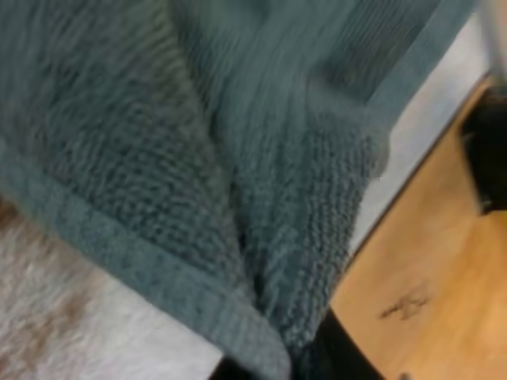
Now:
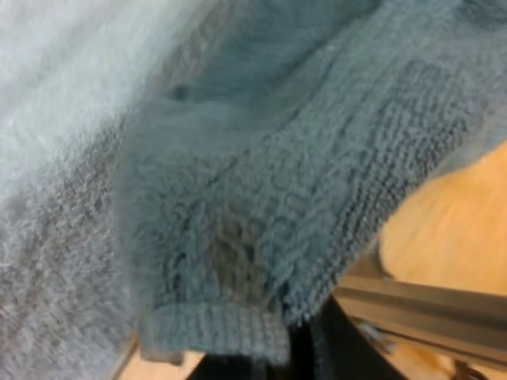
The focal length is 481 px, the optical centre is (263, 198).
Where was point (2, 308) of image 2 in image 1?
out of view
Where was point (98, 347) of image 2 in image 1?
out of view
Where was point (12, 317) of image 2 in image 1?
out of view
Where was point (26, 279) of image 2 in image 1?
out of view
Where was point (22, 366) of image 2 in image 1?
out of view
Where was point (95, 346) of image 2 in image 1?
out of view
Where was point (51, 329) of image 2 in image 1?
out of view
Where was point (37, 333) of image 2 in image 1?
out of view
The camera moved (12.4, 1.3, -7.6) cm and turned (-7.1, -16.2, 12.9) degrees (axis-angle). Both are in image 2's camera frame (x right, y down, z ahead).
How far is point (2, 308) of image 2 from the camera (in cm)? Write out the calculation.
In image 1: out of view, so can't triangulate
Depth ≈ 25.9 cm
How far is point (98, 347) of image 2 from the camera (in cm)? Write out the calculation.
In image 1: out of view, so can't triangulate
Depth ≈ 28.0 cm
